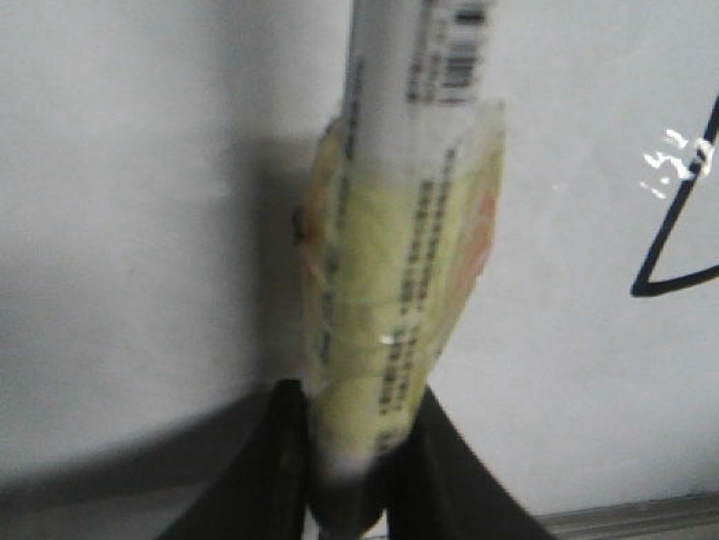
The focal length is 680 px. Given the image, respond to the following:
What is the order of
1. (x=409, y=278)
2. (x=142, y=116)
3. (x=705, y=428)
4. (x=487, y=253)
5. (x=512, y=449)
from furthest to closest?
1. (x=705, y=428)
2. (x=512, y=449)
3. (x=487, y=253)
4. (x=142, y=116)
5. (x=409, y=278)

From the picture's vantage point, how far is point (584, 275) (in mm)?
143

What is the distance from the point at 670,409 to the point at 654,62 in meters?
0.085

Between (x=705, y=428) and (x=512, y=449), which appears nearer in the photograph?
(x=512, y=449)

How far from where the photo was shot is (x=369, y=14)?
68 mm

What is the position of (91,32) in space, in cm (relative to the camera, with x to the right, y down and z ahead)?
(-3.7, -3.3, 9.4)

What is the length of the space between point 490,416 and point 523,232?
0.139ft

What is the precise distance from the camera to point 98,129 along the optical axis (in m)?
0.100

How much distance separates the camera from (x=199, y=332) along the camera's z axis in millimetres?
117

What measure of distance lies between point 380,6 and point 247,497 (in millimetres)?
55

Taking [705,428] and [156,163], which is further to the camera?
[705,428]

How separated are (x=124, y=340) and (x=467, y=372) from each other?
0.068 m

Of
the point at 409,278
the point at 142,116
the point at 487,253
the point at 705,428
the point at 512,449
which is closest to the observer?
the point at 409,278

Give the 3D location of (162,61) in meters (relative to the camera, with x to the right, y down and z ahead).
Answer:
(-0.029, -0.031, 0.099)

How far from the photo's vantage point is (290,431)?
0.095 metres

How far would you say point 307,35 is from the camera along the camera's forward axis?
10.3cm

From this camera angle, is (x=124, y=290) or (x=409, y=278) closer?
(x=409, y=278)

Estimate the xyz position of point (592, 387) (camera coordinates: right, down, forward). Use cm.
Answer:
(5.3, 2.6, 15.6)

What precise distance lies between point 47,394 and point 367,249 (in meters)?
0.067

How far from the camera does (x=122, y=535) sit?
12.7cm

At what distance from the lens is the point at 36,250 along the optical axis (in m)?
0.104

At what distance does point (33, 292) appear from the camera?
0.349ft

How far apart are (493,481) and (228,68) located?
69 millimetres
